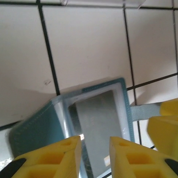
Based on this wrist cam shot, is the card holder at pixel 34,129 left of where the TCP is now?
yes
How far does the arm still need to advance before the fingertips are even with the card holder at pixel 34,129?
Looks like 3.2 cm.
